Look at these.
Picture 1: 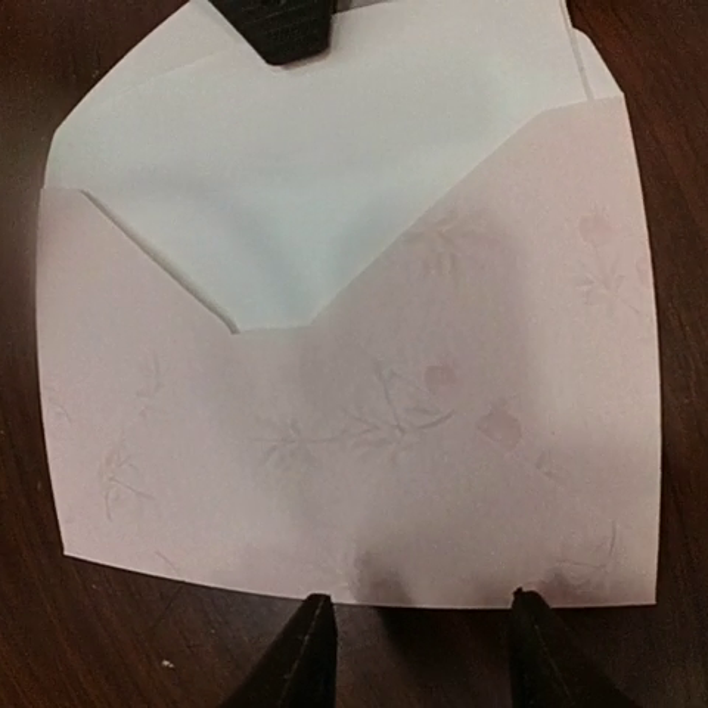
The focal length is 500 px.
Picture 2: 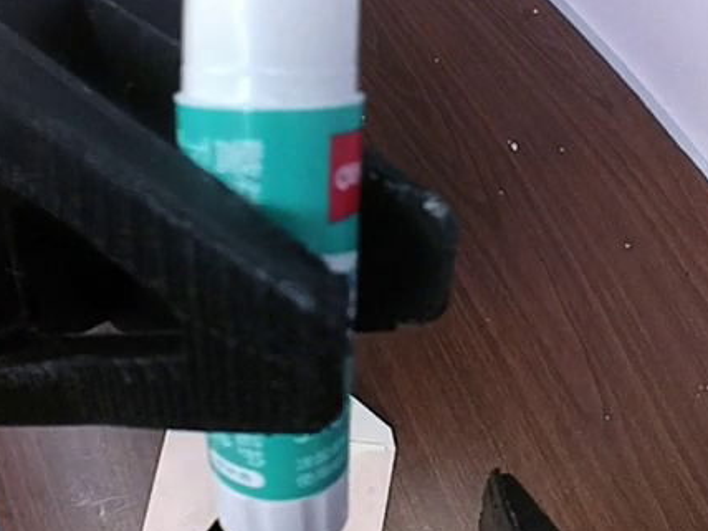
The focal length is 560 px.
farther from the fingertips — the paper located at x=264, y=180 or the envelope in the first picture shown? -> The paper.
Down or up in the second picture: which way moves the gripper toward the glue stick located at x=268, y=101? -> Up.
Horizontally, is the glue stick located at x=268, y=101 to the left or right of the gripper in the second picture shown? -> Left.
